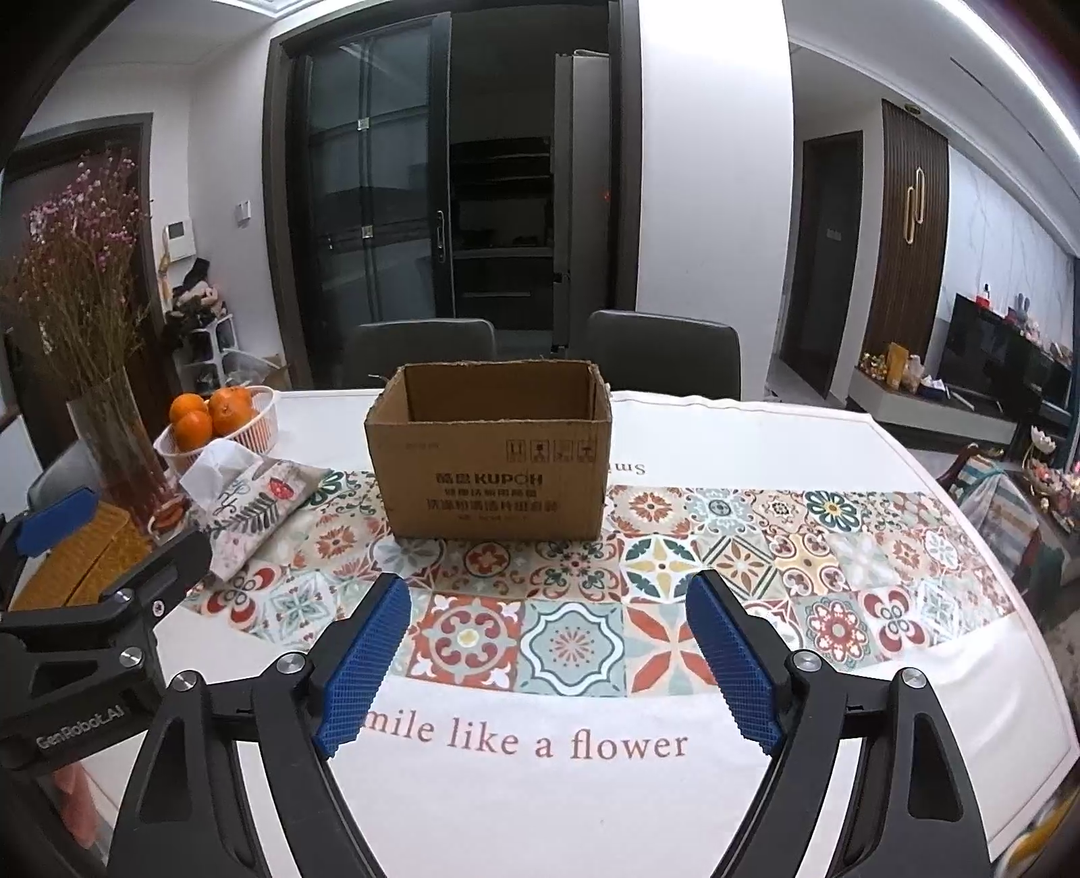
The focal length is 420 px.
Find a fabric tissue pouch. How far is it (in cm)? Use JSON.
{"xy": [268, 492], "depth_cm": 43.4}
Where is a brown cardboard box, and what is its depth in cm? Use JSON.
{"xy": [478, 449], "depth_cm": 37.4}
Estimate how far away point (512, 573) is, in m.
0.41
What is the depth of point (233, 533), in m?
0.38
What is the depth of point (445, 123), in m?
1.16
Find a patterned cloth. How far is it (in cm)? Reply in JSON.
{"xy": [864, 580], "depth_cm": 37.1}
